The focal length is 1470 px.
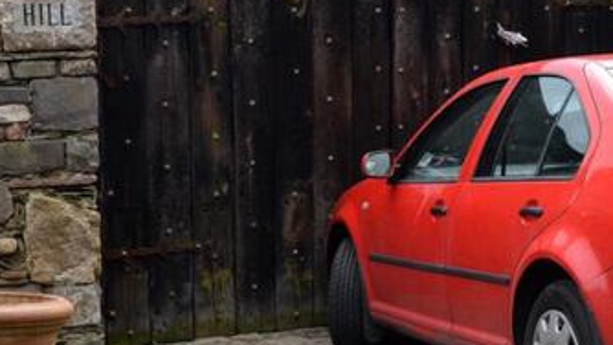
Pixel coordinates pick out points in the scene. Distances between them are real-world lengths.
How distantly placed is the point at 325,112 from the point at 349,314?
1361 millimetres

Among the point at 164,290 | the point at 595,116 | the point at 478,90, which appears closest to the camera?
the point at 595,116

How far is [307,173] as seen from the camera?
7.92 meters

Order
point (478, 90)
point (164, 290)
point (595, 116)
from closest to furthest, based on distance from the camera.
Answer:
point (595, 116) < point (478, 90) < point (164, 290)

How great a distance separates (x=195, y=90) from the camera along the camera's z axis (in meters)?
7.63

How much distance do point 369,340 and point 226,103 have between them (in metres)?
1.54

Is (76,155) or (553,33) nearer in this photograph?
(76,155)

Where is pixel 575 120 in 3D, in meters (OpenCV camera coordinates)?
(0.97, -0.19, 5.25)

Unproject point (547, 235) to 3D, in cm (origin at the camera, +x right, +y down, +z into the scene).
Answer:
(84, 22, 507)

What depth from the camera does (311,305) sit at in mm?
8006

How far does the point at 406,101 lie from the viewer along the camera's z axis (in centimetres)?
805

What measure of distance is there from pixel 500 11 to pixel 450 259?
2612 millimetres

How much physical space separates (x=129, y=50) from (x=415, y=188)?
186cm

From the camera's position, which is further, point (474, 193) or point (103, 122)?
point (103, 122)

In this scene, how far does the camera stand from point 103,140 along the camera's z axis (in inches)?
294

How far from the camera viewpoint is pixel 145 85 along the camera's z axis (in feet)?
24.7

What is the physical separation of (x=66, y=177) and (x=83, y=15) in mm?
733

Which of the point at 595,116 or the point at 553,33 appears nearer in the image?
the point at 595,116

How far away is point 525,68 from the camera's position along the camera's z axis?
5.92 m

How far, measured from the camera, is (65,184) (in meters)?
6.74

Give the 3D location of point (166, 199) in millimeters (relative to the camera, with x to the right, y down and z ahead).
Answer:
(-718, 136, 7628)

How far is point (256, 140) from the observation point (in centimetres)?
779

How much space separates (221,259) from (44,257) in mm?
1310
